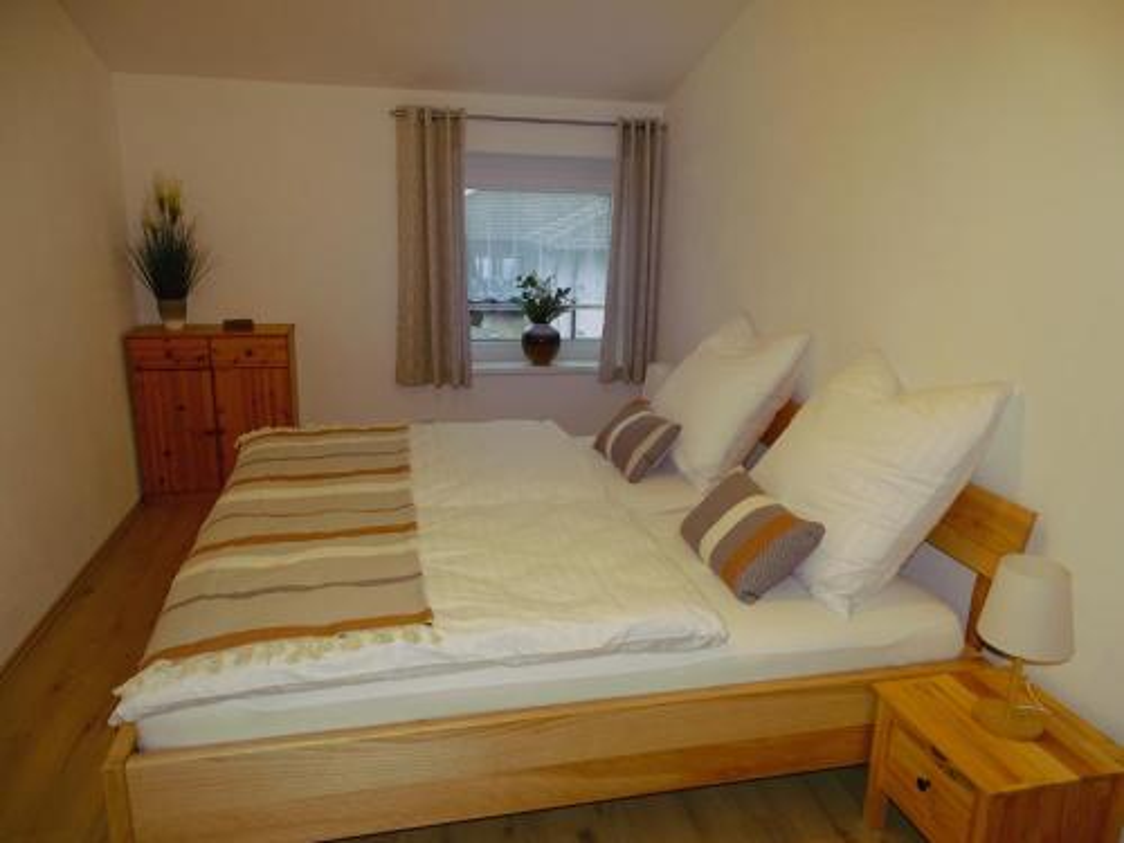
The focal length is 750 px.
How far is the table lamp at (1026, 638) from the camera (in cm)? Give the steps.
Edges: (1025, 552), (1025, 739)
Physical size ≈ 35.2 cm
Size in the image = 739 − 552 = 187 px
Depth = focal length × physical size / size in the image = 750 × 35.2 / 187 = 141.2 cm
